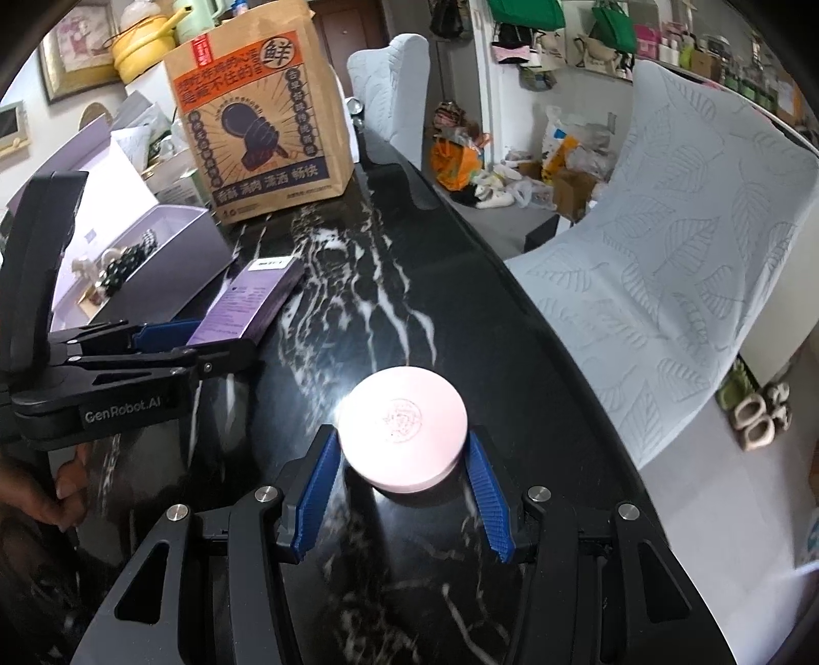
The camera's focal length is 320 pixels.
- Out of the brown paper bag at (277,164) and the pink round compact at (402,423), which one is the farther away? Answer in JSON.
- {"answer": "brown paper bag"}
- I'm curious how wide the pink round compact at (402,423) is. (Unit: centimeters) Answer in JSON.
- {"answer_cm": 4.9}
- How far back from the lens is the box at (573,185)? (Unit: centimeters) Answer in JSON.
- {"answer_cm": 131.0}
